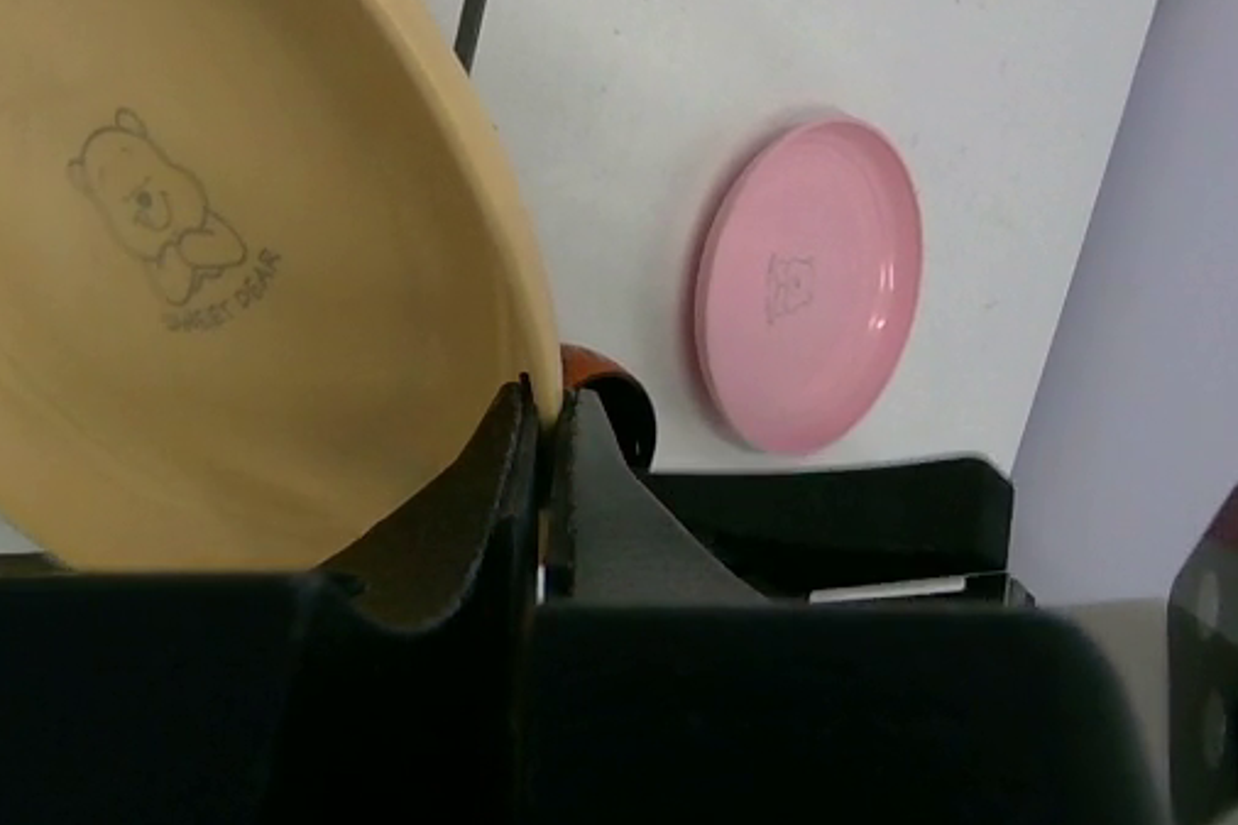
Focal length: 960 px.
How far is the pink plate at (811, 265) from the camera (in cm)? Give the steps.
Physical span ~ 19.9 cm
Edges: (767, 448), (850, 118)
Span in the image = sqrt((850 - 767)**2 + (448 - 118)**2) = 340 px
Depth = focal length * physical span / span in the image = 960 * 19.9 / 340 = 56.2 cm
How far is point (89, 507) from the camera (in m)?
0.179
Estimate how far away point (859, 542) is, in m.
0.175
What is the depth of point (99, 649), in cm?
3.3
